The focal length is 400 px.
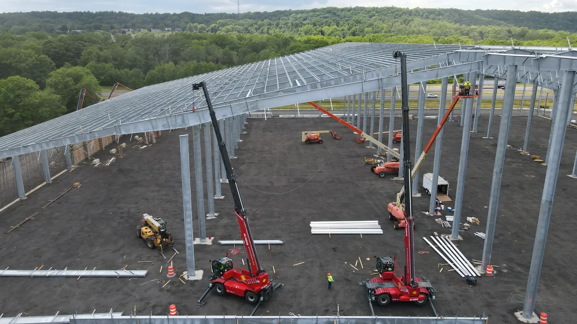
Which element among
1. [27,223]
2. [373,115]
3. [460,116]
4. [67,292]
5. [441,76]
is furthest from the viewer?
[460,116]

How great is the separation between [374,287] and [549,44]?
260 feet

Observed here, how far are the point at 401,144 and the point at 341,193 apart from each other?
20.2 ft

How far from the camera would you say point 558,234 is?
23.4 m

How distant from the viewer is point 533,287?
1571 cm

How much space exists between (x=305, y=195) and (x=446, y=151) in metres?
19.3

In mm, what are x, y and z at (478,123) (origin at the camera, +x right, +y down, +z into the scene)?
(26588, -5459, 56156)

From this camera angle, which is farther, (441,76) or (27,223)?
(27,223)

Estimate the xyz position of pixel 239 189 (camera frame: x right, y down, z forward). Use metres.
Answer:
(-3.84, 2.16, 31.53)

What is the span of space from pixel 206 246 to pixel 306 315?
27.5 feet

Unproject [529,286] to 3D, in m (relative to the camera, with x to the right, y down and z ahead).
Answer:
(9.51, 4.93, 15.80)

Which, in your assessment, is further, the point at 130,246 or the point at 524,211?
the point at 524,211

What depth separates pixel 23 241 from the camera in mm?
23328

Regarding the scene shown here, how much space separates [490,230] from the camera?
63.6ft

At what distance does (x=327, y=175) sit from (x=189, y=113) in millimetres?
17469

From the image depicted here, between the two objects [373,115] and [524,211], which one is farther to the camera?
[373,115]

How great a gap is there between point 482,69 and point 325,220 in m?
12.4

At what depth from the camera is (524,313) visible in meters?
16.0

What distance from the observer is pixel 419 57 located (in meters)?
28.2

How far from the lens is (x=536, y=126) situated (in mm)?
52812

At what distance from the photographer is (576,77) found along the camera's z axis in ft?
89.6

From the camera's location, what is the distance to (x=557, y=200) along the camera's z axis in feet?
92.9

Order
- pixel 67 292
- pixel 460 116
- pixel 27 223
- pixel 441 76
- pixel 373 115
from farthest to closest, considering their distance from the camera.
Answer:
pixel 460 116 > pixel 373 115 > pixel 27 223 > pixel 441 76 > pixel 67 292
